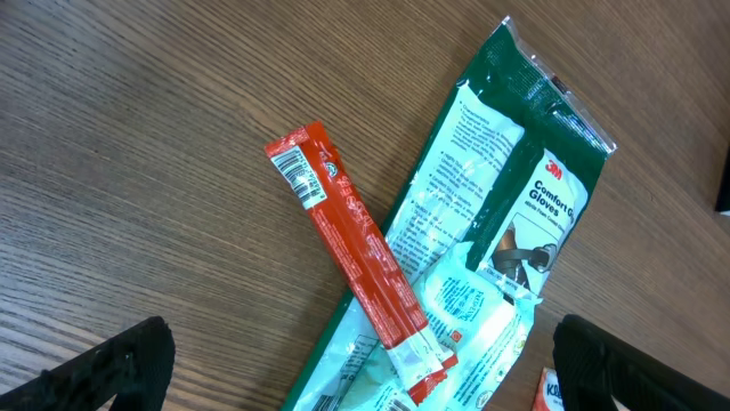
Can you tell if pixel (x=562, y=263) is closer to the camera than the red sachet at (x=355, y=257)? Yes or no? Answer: no
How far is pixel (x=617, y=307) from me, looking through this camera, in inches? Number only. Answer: 12.0
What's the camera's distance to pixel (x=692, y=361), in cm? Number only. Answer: 35.5
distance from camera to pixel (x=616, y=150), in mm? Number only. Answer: 285
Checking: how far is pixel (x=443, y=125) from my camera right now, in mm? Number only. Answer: 217
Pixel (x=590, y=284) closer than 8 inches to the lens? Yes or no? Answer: no
